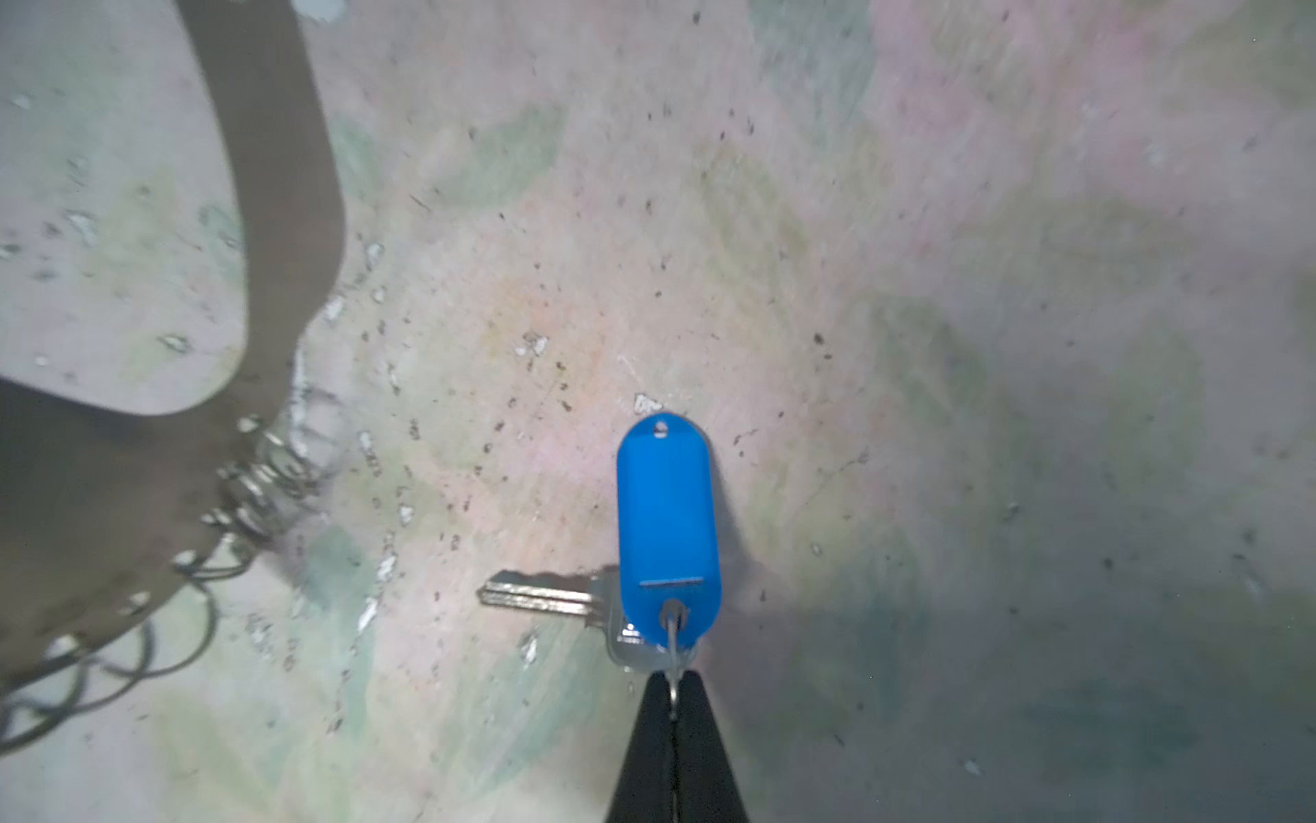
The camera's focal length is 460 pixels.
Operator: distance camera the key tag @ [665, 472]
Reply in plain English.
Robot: Looking through the camera, the key tag @ [665, 472] is about 10.3 cm away.
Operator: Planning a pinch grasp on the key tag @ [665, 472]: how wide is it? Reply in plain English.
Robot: To fit around the key tag @ [665, 472], the fingers should spread 2.1 cm.
